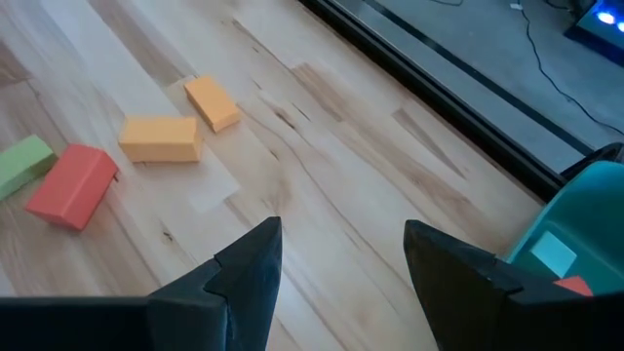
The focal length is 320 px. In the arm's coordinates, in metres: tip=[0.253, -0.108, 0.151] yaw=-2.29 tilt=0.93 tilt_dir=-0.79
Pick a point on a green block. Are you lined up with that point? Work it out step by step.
Green block: at (26, 161)
Spot straight below the gripper: (310, 312)
Offset right in the image ≈ -0.239 m
Offset up in the image ≈ 0.107 m
Image right, in the arm's axes = (cos(yaw), sin(yaw)) = (cos(-2.29), sin(-2.29)) = (-0.659, -0.752)
Image up, in the arm's axes = (-sin(yaw), cos(yaw)) = (0.752, -0.659)
Move = offset right * image right + offset up * image up = -0.239 * (-0.659, -0.752) + 0.107 * (0.752, -0.659) = (0.238, 0.109) m
Goal = tip + move = (0.253, -0.108) + (0.238, 0.109) = (0.491, 0.001) m
Length of the move = sqrt(0.238^2 + 0.109^2) = 0.262 m
Lined up (within 0.02 m)? 0.262 >= 0.02, so no
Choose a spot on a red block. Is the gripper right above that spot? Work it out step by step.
Red block: at (68, 196)
Spot straight below the gripper: (310, 312)
Offset right in the image ≈ -0.185 m
Offset up in the image ≈ 0.070 m
Image right, in the arm's axes = (cos(yaw), sin(yaw)) = (cos(-2.29), sin(-2.29)) = (-0.659, -0.752)
Image up, in the arm's axes = (-sin(yaw), cos(yaw)) = (0.752, -0.659)
Move = offset right * image right + offset up * image up = -0.185 * (-0.659, -0.752) + 0.070 * (0.752, -0.659) = (0.175, 0.093) m
Goal = tip + move = (0.253, -0.108) + (0.175, 0.093) = (0.428, -0.015) m
Length of the move = sqrt(0.175^2 + 0.093^2) = 0.198 m
Lined up (within 0.02 m)? 0.198 >= 0.02, so no
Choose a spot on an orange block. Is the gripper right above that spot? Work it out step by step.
Orange block: at (159, 139)
Spot straight below the gripper: (310, 312)
Offset right in the image ≈ -0.133 m
Offset up in the image ≈ 0.128 m
Image right, in the arm's axes = (cos(yaw), sin(yaw)) = (cos(-2.29), sin(-2.29)) = (-0.659, -0.752)
Image up, in the arm's axes = (-sin(yaw), cos(yaw)) = (0.752, -0.659)
Move = offset right * image right + offset up * image up = -0.133 * (-0.659, -0.752) + 0.128 * (0.752, -0.659) = (0.184, 0.016) m
Goal = tip + move = (0.253, -0.108) + (0.184, 0.016) = (0.437, -0.092) m
Length of the move = sqrt(0.184^2 + 0.016^2) = 0.185 m
Lined up (within 0.02 m)? 0.185 >= 0.02, so no
